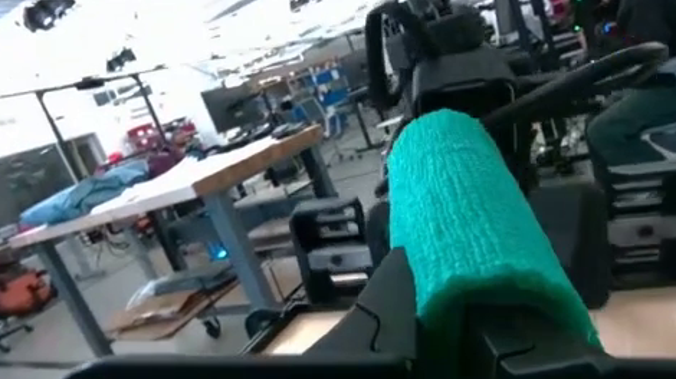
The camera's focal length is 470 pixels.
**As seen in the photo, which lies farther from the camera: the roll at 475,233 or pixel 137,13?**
pixel 137,13

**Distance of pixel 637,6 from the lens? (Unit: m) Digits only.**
1.84

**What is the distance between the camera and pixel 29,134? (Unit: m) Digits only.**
4.68

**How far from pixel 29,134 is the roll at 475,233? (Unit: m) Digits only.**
5.47

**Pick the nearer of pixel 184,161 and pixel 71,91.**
pixel 184,161

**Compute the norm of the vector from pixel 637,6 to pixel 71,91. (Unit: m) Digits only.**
4.73

